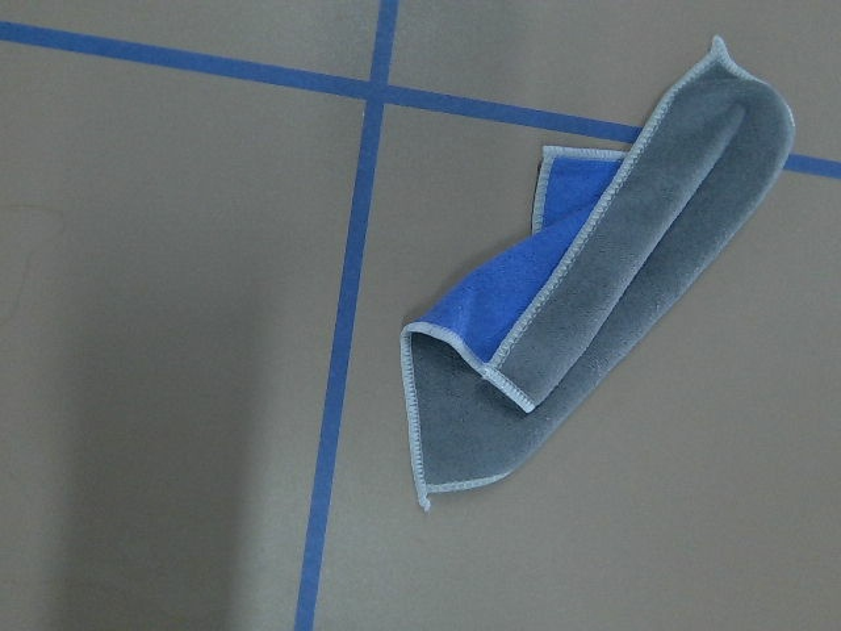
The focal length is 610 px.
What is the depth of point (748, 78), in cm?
35.6
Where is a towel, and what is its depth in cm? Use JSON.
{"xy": [618, 291], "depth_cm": 32.7}
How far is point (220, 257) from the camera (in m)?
0.329
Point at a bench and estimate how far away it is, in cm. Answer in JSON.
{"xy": [159, 396], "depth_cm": 32.6}
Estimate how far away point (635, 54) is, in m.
0.353
